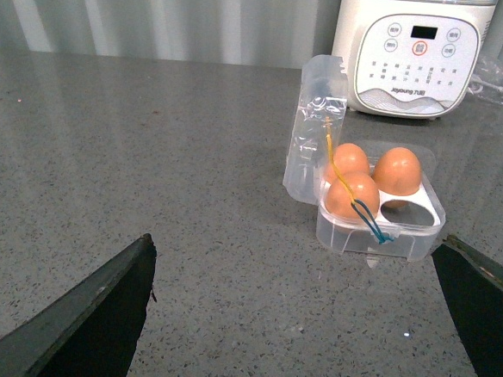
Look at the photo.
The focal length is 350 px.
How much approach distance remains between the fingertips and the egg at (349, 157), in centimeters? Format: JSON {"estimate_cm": 19.5}
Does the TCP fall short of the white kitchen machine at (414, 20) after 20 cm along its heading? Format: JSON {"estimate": true}
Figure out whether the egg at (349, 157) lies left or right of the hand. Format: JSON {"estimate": "right"}
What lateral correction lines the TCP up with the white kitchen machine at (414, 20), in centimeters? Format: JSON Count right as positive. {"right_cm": 18.7}
